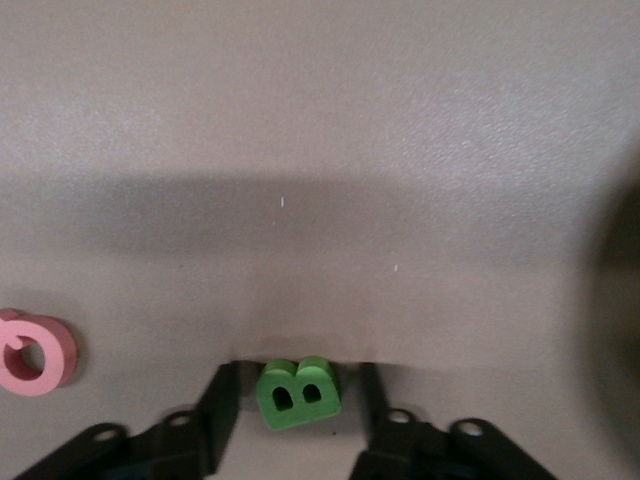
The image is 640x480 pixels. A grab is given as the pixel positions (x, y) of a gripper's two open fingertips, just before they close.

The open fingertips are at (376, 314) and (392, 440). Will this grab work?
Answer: No

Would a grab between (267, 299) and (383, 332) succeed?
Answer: No

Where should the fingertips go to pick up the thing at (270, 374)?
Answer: [[291, 330], [307, 441]]

